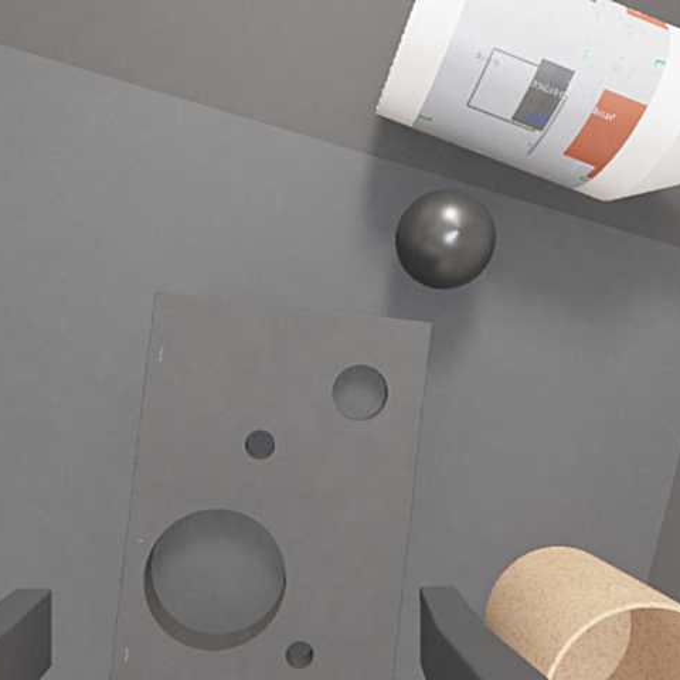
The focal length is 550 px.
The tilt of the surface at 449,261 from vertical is 54 degrees.
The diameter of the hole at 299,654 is 0.9 cm.
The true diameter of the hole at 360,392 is 1.9 cm.
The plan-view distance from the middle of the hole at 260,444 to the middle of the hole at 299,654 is 6.9 cm.
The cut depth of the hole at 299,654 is 0.7 cm.
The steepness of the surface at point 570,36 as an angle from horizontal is 3 degrees.
